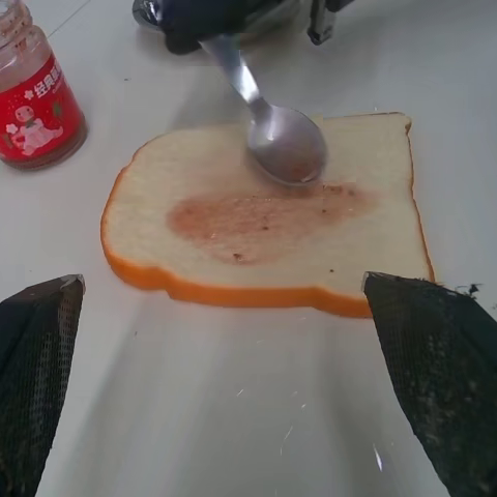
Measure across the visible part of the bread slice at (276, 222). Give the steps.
True size ≈ 13.3 cm
Opposite edges: (101, 236), (416, 211)
Size in the image = √((416 - 101)² + (236 - 211)²) = 316 px
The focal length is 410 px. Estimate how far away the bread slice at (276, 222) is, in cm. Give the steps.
Depth = focal length × true size / size in the image = 410 × 13.3 / 316 = 17.3 cm
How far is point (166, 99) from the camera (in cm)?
26.6
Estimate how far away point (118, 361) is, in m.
0.160
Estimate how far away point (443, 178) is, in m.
0.182
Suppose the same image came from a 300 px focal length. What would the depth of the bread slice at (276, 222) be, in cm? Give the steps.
Depth = focal length × true size / size in the image = 300 × 13.3 / 316 = 12.6 cm
